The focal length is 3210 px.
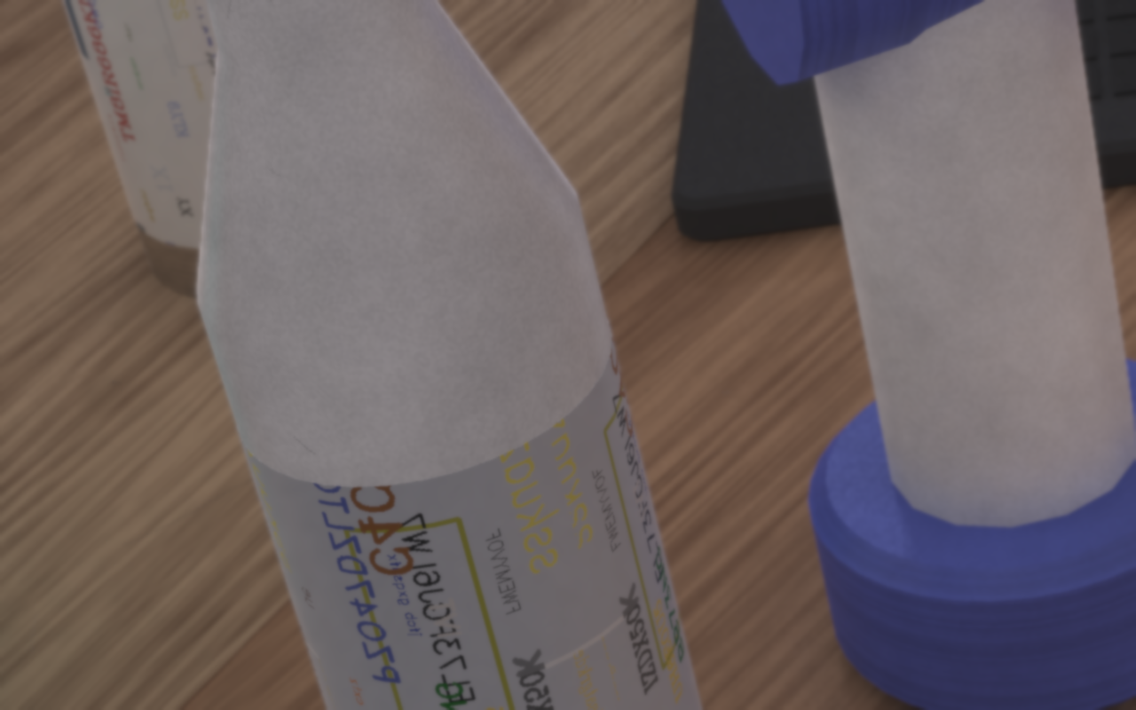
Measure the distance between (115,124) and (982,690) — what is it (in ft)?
0.92

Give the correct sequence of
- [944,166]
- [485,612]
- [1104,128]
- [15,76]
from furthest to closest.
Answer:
[15,76], [1104,128], [944,166], [485,612]

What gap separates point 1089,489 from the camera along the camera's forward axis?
0.57 meters

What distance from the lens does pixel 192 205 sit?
755mm

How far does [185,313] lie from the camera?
30.22 inches

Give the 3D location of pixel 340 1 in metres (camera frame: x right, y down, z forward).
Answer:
(-0.032, -0.050, 0.450)

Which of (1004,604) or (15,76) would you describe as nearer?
(1004,604)

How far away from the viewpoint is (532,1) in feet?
2.86

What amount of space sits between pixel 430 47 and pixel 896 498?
6.38 inches

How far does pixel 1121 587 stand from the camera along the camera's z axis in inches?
22.04

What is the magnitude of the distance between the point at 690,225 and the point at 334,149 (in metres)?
0.29

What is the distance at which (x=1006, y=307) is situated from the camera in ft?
1.79

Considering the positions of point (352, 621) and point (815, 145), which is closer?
point (352, 621)

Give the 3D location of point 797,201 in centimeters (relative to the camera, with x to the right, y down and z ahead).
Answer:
(5.2, -3.5, 73.5)

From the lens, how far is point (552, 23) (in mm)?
858

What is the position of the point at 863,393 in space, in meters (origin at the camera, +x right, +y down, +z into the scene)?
(0.062, 0.008, 0.679)

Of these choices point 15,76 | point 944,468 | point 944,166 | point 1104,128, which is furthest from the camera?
point 15,76

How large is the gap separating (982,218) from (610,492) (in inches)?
3.45

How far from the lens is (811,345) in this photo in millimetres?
699

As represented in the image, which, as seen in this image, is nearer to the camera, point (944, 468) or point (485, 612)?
point (485, 612)

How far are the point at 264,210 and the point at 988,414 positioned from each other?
153 mm

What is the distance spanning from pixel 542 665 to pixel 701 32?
1.122ft

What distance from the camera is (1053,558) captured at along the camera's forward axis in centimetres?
55.9
